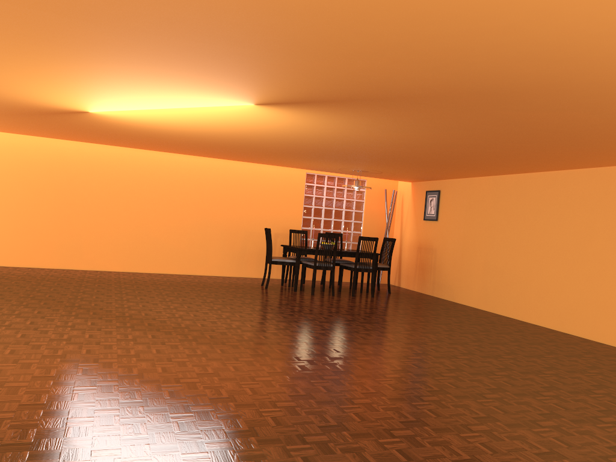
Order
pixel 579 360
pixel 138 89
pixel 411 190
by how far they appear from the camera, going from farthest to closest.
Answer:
pixel 411 190
pixel 579 360
pixel 138 89

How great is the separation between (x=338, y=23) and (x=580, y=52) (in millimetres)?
1019

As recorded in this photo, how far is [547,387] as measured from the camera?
133 inches

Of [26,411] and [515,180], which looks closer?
[26,411]

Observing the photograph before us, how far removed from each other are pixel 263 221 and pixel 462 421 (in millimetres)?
5925

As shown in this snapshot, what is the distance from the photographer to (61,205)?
727 cm

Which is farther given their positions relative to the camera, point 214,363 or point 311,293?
point 311,293

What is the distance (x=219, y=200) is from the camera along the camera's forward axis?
801cm

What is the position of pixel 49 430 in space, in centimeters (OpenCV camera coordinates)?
(-103, 79, 212)

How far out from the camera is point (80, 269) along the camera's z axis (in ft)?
24.2

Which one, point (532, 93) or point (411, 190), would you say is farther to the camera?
point (411, 190)

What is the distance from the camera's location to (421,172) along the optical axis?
23.3 feet

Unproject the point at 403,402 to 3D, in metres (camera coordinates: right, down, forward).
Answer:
(0.51, 0.92, 2.86)

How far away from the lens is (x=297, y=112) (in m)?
3.90

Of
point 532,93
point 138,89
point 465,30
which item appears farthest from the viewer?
point 138,89

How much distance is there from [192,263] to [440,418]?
5.79 m

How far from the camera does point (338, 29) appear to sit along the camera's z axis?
2189mm

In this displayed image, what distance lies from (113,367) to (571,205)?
4.77 meters

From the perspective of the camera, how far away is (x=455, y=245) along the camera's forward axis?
7429 millimetres

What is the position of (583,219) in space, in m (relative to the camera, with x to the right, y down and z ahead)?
(2.82, -0.11, 5.45)

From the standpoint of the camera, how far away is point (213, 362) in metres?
3.31

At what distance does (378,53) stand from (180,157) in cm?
577

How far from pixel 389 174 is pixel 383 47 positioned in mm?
5451
